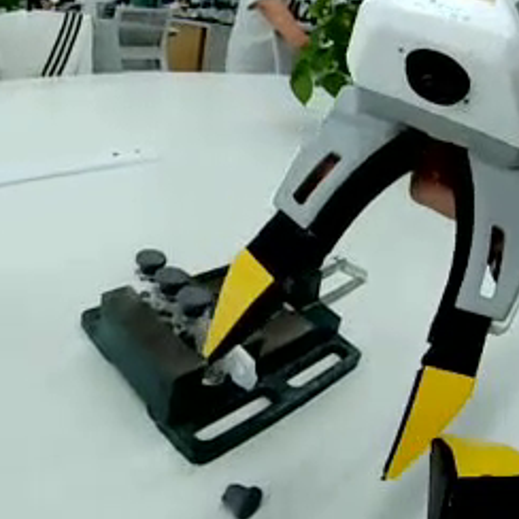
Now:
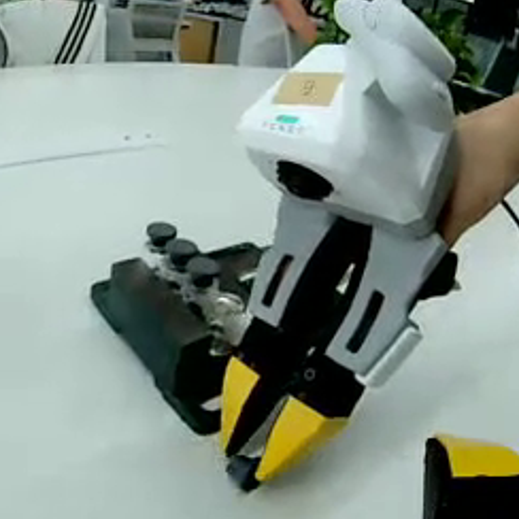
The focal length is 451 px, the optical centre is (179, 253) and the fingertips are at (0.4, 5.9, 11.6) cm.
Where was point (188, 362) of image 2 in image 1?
[181, 393]
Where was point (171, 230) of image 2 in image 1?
[160, 258]
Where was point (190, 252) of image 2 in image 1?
[180, 281]
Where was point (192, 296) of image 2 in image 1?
[183, 327]
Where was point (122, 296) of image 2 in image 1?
[113, 325]
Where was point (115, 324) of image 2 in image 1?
[107, 353]
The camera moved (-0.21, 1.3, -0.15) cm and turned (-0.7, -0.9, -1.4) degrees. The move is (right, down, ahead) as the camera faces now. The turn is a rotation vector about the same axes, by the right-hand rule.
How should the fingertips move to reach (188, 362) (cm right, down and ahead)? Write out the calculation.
Match in image 1: (181, 393)
Lens distortion: small
Without the rotation = (181, 393) rotated by (0.7, 0.9, 1.4) degrees = (185, 387)
Shift in y = 387 − 362 = 25 px
Pixels from centre = 387 − 253 = 134 px
Depth = (focal length × move down − pixels from centre × move ahead) / shift = (451 × 1.3 − 134 × (-0.15)) / 25 = (586.3 − (-20.1)) / 25 = 606.4 / 25 = 24.3 cm
Right of the camera ≈ 0.5 cm
Down from the camera ≈ 6.0 cm
From the fingertips = (right, down, depth) − fingertips = (0.5, 6.0, 24.3) − (0.4, 5.9, 11.6) = (0.1, 0.1, 12.7) cm
Would closing now pinch that exact spot? no
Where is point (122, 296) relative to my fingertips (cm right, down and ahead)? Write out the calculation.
Match in image 1: (113, 325)
Lens distortion: small
Without the rotation = (113, 325) rotated by (0.7, 0.9, 1.4) degrees = (119, 318)
Shift in y = 318 − 296 = 22 px
Pixels from centre = 318 − 253 = 65 px
Depth = (focal length × move down − pixels from centre × move ahead) / shift = (451 × 1.3 − 65 × (-0.15)) / 22 = (586.3 − (-9.75)) / 22 = 596.05 / 22 = 27.1 cm
Right of the camera = (x − centre x) × depth / focal length = (122 − 179) × 27.1 / 451 = -3.4 cm
Down from the camera = (y − centre y) × depth / focal length = (296 − 253) × 27.1 / 451 = 2.6 cm
From the fingertips = (right, down, depth) − fingertips = (-3.4, 2.6, 27.1) − (0.4, 5.9, 11.6) = (-3.8, -3.3, 15.5) cm
Would closing now pinch that exact spot? no
